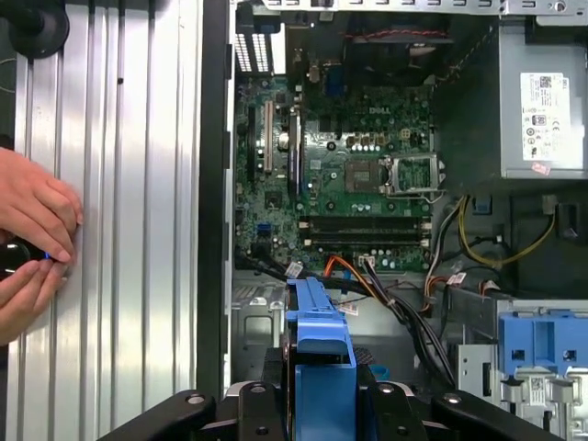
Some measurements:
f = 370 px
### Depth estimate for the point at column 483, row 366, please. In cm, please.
30.5 centimeters

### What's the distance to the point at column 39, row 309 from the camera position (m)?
0.426 meters

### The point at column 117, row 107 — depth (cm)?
48.0 centimeters

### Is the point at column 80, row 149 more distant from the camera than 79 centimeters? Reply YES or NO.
NO

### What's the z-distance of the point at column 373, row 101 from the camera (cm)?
46.1 centimeters

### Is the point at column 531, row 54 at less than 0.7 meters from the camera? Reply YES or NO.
YES

